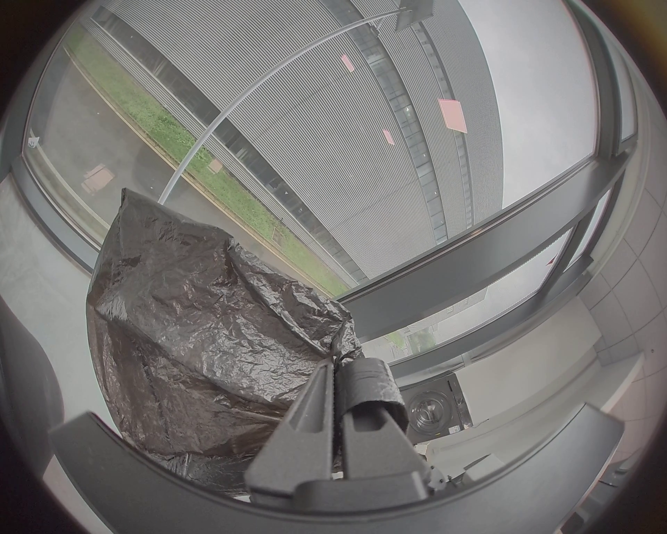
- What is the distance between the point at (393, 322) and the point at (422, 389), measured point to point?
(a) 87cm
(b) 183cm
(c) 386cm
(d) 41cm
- (b)
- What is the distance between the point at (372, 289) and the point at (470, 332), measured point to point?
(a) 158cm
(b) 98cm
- (a)
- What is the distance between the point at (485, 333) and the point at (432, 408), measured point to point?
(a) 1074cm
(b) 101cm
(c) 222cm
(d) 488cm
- (b)
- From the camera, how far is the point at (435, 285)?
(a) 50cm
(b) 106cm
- (a)
